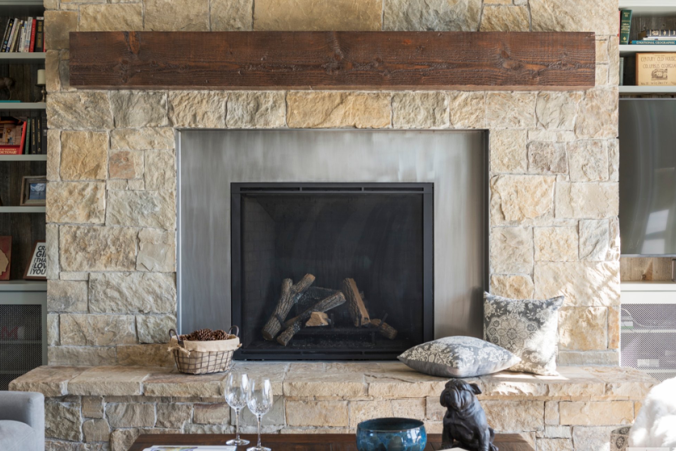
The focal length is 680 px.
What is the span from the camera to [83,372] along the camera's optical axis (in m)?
3.10

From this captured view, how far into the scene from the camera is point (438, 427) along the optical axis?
3.01 metres

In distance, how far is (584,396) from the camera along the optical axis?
300cm

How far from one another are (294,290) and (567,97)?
5.37 feet

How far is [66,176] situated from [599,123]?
2.59m

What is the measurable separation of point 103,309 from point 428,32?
6.64ft

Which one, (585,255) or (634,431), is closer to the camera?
(634,431)

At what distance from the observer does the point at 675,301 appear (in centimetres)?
355

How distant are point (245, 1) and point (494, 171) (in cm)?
145

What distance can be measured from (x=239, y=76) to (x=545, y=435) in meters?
2.14

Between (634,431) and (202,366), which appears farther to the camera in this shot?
(202,366)

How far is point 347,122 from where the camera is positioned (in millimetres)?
3292

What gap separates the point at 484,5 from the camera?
3332 millimetres

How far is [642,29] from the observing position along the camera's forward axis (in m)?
3.91

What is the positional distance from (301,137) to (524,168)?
110 cm

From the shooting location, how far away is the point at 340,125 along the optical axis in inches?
130

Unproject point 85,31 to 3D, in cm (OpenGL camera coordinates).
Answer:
(-119, 91, -317)

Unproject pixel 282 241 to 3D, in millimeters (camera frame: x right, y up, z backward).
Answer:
(-284, -79, -3450)

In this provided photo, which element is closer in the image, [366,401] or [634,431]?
[634,431]

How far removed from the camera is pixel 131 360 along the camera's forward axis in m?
3.26

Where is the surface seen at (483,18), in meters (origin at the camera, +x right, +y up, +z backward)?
(0.70, 1.00, -3.33)
